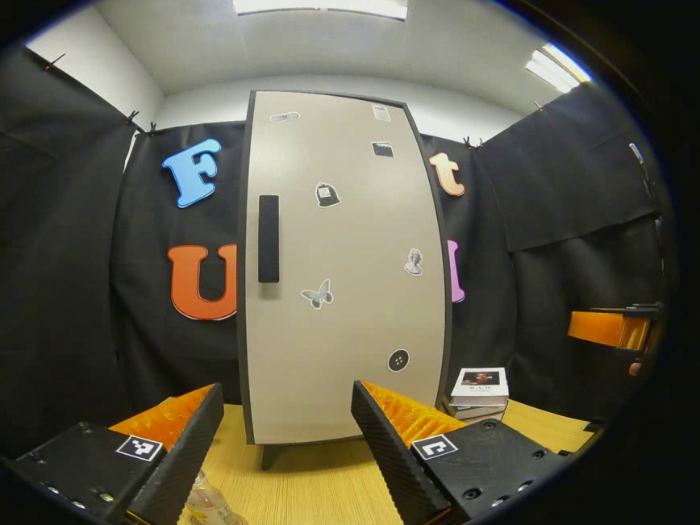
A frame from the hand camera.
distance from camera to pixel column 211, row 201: 83 cm
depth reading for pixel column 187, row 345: 70 cm
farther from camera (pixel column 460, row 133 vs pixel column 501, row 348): pixel column 460, row 133
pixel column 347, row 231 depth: 43 cm
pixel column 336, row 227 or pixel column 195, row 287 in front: pixel column 336, row 227
